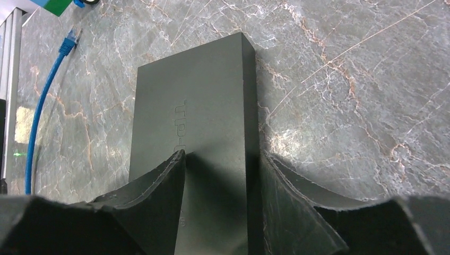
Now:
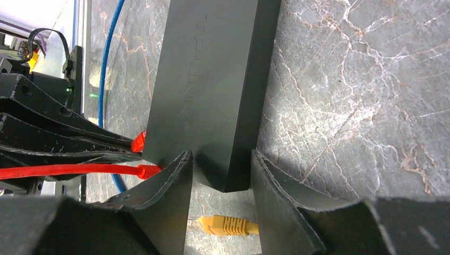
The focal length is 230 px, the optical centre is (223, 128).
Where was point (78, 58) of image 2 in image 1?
[1, 112]
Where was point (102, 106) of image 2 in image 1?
[30, 172]
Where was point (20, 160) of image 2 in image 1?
out of view
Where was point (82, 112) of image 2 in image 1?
[3, 177]
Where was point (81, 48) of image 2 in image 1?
[5, 101]
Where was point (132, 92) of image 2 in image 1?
[70, 161]
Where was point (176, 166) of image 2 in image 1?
on the gripper
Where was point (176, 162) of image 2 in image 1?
on the gripper
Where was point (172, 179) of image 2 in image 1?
on the gripper
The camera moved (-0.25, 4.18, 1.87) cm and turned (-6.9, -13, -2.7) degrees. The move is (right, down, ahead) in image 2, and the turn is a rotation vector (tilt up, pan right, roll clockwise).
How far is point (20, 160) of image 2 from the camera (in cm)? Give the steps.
In image 1: out of view, so can't triangulate
Depth ≈ 16.4 cm
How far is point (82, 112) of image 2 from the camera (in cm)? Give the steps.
In image 1: (3, 177)
Lens distortion: small
Corrected for the turn = (3, 177) rotated by (6.9, 13, 2.7) degrees = (87, 136)
Parallax in y = 136 − 112 = 24 px
Pixels from centre = 136 − 128 = 8 px
Depth = (focal length × move down − pixels from centre × move ahead) ÷ parallax = (230 × 4.18 − 8 × 1.87) ÷ 24 = (961.4 − 14.96) ÷ 24 = 946.44 ÷ 24 = 39.4 cm
